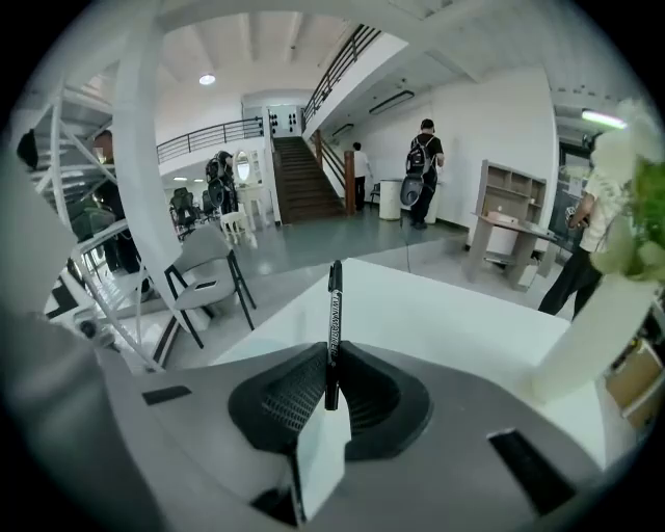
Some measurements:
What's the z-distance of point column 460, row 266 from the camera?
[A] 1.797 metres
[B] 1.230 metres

[A] 1.797 metres

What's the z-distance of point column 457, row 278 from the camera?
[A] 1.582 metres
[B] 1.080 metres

[A] 1.582 metres

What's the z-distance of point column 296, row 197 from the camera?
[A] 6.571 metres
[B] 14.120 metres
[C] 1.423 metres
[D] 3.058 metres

[D] 3.058 metres

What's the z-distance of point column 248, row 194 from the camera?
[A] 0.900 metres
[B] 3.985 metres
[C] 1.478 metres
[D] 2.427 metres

[D] 2.427 metres

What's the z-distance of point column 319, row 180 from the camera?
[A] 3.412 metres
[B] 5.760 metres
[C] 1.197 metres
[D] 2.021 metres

[A] 3.412 metres

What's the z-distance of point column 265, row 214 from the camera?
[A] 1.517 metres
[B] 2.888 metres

[B] 2.888 metres

